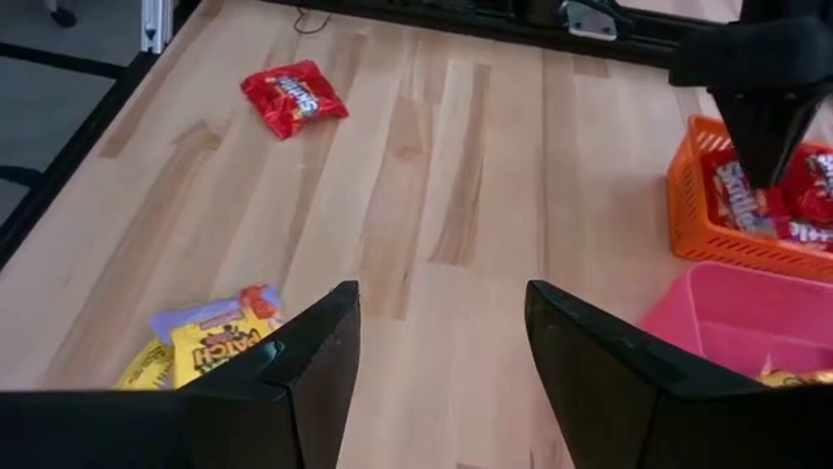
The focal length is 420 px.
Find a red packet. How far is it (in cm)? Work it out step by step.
Pixel: (290, 93)
Edge pixels: (257, 110), (330, 84)
Apparent span = sqrt((330 - 257)^2 + (110 - 84)^2) = 77 px
Physical span ≈ 7.0 cm
Distance = focal length * physical span / apparent span = 420 * 7.0 / 77 = 38.2 cm
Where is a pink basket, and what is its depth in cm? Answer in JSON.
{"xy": [738, 314], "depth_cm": 29.1}
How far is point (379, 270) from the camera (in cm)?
30.6
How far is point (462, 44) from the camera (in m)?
0.449
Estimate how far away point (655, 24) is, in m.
0.460
